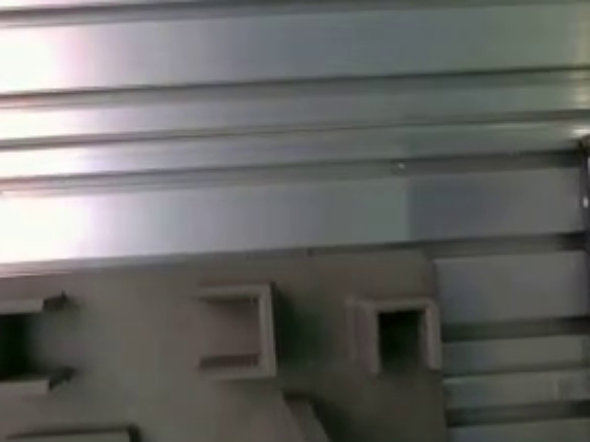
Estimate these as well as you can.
Q1. Give me the depth of the grey moulded fixture seen at (194, 395).
A1. 36.9 cm

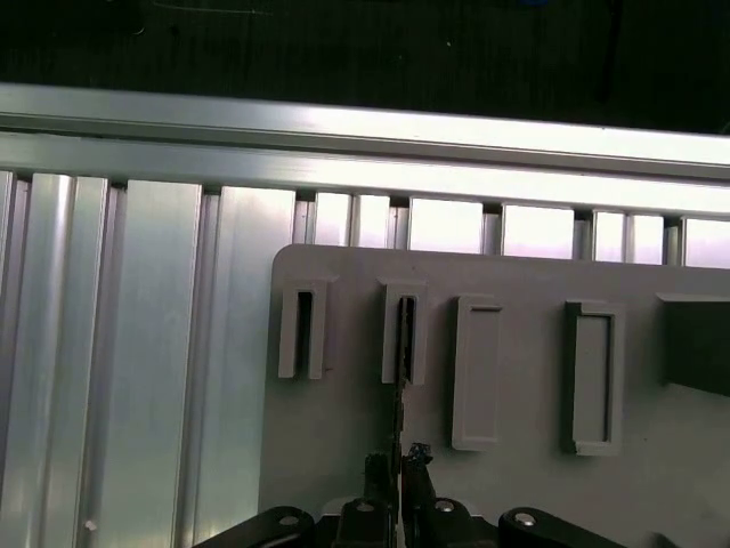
Q2. Give me the depth of the spot at pixel (582, 103).
A2. 103.1 cm

